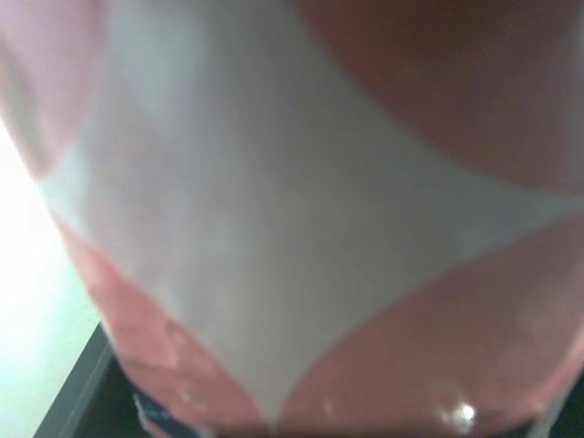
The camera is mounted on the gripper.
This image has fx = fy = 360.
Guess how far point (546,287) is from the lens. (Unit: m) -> Around 0.085 m.
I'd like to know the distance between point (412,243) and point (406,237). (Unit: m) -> Around 0.002 m.
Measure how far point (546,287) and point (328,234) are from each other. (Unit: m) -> Around 0.054 m.
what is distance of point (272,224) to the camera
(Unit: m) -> Around 0.083 m.
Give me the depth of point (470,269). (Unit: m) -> Around 0.086 m.
